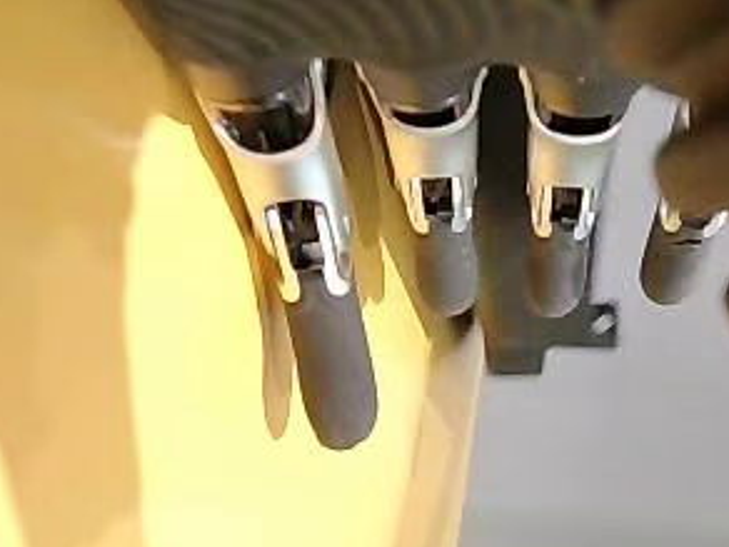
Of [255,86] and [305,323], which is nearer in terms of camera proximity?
[255,86]

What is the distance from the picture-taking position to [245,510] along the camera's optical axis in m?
0.125

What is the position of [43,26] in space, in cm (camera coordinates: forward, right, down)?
(9.0, -3.1, -2.4)

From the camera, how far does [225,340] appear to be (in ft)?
0.397

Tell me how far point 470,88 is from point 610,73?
0.119 feet

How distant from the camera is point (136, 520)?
10.2 cm

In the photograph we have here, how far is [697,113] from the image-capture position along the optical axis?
64 mm

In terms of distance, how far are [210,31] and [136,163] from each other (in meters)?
0.018

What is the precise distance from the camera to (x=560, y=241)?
0.516 ft

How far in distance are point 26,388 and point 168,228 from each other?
3.0cm

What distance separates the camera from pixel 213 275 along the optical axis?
4.66 inches

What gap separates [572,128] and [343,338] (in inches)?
2.13

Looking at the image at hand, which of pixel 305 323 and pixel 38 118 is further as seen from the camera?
pixel 305 323

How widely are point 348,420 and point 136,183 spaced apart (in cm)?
5.9

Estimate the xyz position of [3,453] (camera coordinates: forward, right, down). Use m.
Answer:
(0.084, -0.036, 0.019)

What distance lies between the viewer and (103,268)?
0.097 m

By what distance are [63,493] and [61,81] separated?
0.145ft

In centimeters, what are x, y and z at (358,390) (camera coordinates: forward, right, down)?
(14.0, -0.1, 2.2)

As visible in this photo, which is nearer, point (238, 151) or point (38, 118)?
point (38, 118)

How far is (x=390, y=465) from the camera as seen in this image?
18.2cm

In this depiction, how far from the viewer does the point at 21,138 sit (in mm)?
87
